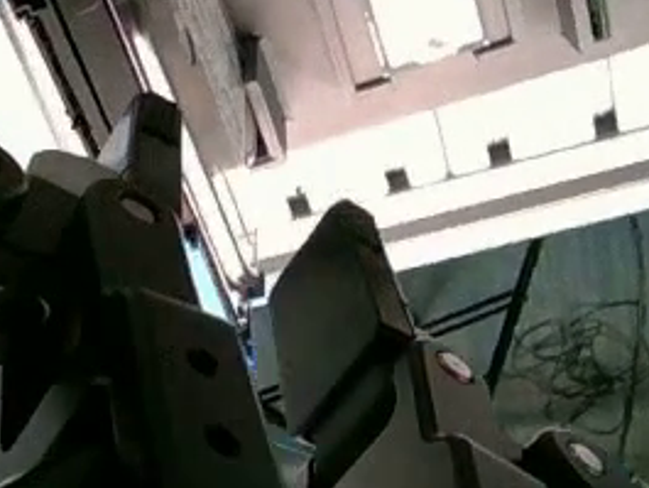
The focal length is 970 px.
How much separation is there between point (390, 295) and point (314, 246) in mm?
21

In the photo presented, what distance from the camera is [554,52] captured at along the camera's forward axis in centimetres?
36.1

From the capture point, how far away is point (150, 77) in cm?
20.6

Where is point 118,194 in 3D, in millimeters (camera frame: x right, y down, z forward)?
(-24, -6, 113)

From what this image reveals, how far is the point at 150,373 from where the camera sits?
0.084 m

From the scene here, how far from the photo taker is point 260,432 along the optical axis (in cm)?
8.4

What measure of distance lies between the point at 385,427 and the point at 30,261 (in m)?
0.048

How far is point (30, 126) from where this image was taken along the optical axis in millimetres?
368

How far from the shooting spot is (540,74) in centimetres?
36.7

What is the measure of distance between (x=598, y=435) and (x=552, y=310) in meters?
0.254

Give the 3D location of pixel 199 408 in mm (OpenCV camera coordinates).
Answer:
(-11, 14, 82)

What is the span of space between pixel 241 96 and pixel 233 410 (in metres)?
0.228

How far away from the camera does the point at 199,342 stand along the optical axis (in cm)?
9.1

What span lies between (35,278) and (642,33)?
306 millimetres

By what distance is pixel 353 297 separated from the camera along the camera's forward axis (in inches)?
5.48

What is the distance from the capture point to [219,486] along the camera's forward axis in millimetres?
76

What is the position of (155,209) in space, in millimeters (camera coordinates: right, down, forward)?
(-20, -4, 115)

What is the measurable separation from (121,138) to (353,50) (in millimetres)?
222
